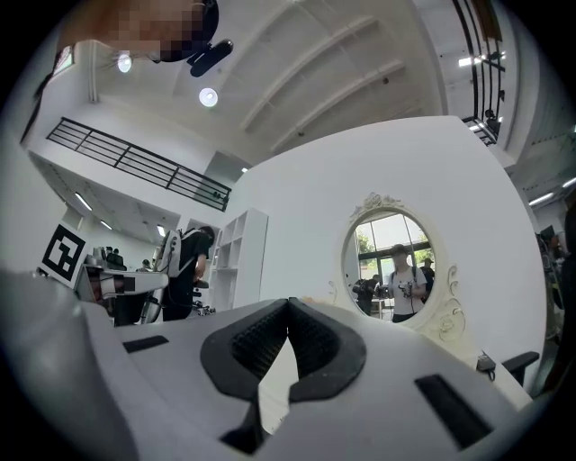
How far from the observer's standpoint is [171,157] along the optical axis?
2.871m

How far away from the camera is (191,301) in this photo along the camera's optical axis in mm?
937

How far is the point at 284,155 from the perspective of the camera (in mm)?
1803

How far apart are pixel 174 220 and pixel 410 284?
413.8cm

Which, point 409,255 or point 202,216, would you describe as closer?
point 409,255

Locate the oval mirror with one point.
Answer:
(394, 270)

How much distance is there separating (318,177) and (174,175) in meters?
3.660

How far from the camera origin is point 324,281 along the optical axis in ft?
2.526

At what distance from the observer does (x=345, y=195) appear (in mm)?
858

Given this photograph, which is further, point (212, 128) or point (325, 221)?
point (212, 128)

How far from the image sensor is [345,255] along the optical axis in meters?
0.742

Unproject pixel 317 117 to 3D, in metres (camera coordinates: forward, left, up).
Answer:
(3.615, -0.921, 3.672)

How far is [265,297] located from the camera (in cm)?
112.6

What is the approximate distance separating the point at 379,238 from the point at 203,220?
3358 mm

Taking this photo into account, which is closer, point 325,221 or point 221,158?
point 325,221

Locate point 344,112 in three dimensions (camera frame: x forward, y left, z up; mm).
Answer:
(3321, -1745, 3716)

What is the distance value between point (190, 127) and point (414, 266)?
5.862 m

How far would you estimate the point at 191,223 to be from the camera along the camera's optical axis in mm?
2765
